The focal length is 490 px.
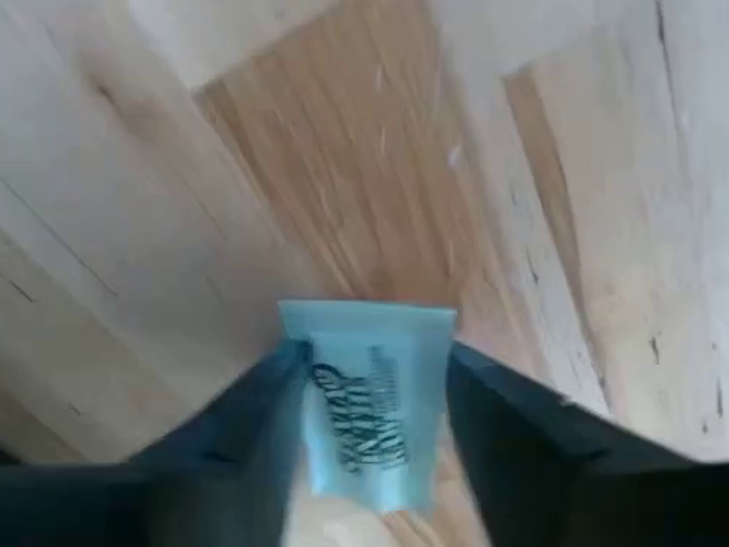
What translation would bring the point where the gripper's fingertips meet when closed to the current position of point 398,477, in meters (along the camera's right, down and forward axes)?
(0.005, 0.027, 0.003)

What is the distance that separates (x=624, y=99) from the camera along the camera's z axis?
78mm

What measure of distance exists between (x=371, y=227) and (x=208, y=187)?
1.09 inches

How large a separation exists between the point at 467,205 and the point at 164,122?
50mm

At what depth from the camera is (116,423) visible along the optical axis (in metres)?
0.10

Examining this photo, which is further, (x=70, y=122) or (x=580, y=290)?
(x=580, y=290)

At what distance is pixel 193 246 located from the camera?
0.08m

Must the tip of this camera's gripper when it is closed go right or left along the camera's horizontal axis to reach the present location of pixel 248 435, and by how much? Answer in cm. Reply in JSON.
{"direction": "left", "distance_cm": 1.8}

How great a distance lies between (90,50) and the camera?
64 mm

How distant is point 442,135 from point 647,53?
0.102 feet

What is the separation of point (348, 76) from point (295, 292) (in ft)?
0.13

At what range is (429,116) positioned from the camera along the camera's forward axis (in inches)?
2.97

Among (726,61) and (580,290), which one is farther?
(580,290)

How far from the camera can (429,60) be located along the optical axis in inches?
2.79

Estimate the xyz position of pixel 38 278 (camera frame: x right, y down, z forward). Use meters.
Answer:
(-0.057, 0.001, 0.083)

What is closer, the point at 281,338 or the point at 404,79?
the point at 404,79

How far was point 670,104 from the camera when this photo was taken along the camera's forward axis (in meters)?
0.08

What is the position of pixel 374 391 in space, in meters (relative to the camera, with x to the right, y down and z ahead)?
(0.002, 0.024, 0.100)

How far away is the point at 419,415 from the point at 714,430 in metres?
0.08

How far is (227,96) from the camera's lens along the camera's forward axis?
7.0 cm

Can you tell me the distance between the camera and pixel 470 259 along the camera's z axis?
0.09m

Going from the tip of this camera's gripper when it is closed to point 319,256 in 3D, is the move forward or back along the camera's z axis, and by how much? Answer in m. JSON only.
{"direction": "back", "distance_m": 0.023}

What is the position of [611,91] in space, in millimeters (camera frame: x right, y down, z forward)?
(37, -27, 77)

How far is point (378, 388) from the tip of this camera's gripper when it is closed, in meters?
0.01
